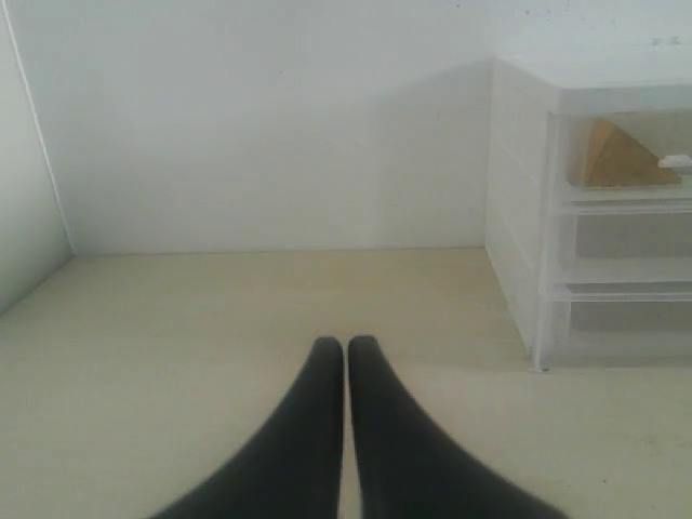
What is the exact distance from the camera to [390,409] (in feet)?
0.275

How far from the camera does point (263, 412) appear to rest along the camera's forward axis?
0.433 metres

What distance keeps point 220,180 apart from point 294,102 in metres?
0.143

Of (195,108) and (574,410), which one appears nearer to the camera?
(574,410)

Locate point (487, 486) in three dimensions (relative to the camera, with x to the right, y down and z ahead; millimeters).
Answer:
(17, 29, 63)

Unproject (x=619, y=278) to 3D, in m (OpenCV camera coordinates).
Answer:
(0.225, 0.035, 0.440)

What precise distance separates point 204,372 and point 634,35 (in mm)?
559

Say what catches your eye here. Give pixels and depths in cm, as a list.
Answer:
- sponge (616, 157): 39.8 cm
- side wall (22, 195): 66.0 cm

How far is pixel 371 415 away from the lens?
83 millimetres

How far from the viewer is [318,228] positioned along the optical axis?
704mm

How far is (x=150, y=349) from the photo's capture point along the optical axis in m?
0.528

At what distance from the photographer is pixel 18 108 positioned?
65.4 centimetres

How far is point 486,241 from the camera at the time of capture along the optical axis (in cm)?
68.0

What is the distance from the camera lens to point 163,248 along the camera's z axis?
0.741 m

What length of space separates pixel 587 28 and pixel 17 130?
66.8cm

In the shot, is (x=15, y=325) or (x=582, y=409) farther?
(x=15, y=325)

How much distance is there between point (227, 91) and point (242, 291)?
24.0 cm

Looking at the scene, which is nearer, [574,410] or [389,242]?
[574,410]
